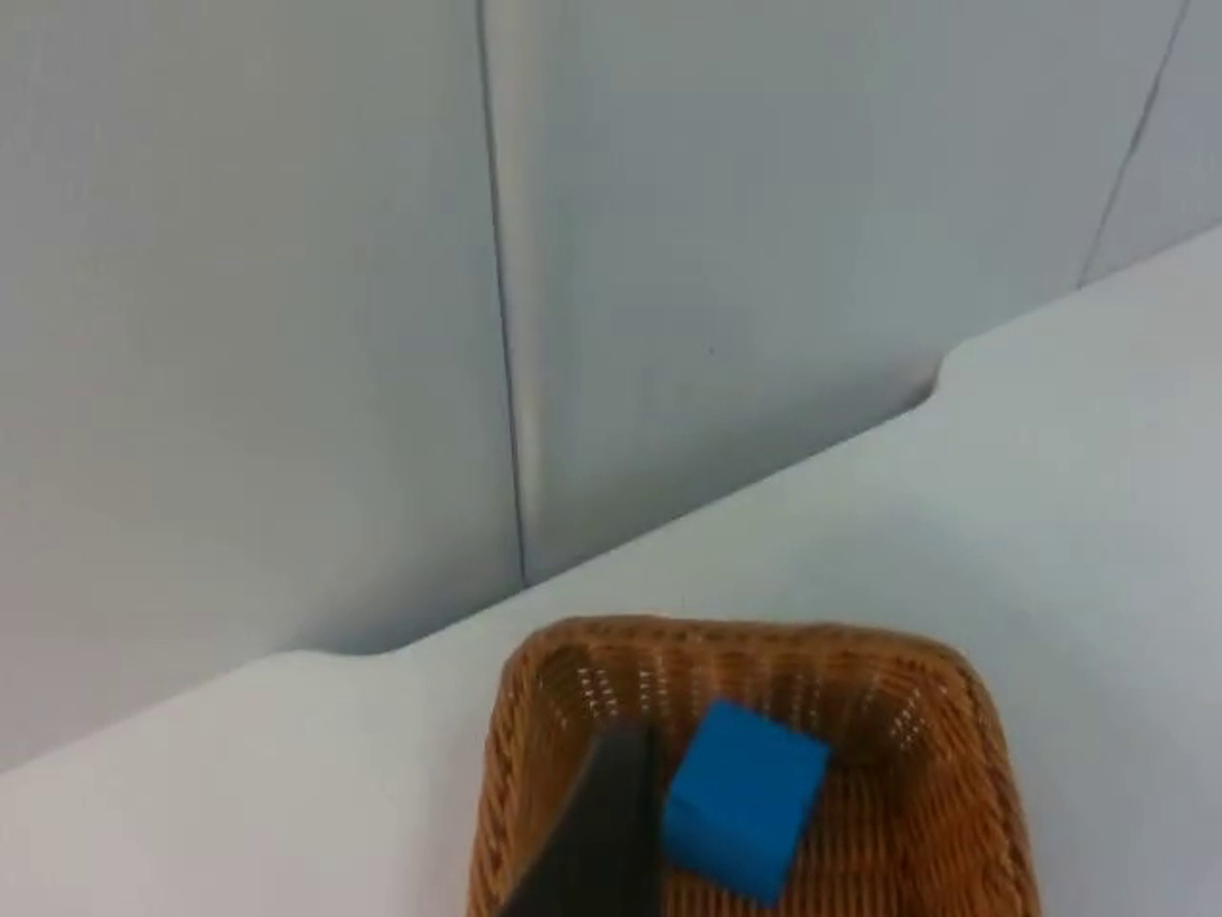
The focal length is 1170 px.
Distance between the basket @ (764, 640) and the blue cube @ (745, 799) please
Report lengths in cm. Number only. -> 7.2
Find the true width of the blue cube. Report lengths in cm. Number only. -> 5.0
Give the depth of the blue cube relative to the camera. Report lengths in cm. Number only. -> 43.3
